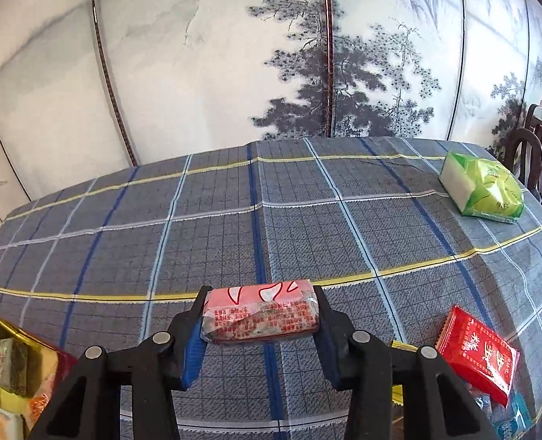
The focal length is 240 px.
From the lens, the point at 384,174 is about 0.321 m away.
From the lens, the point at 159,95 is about 0.441 m away.
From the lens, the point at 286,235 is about 0.241 m away.
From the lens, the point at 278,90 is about 0.473 m away.
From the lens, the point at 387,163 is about 0.344 m away.
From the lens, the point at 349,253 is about 0.220 m away.
